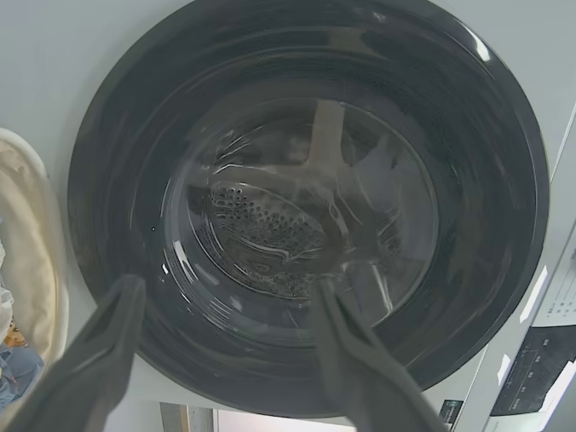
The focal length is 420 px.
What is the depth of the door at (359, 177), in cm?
41.6
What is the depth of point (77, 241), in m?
0.480
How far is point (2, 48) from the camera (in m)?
0.427
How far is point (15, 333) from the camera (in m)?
0.495
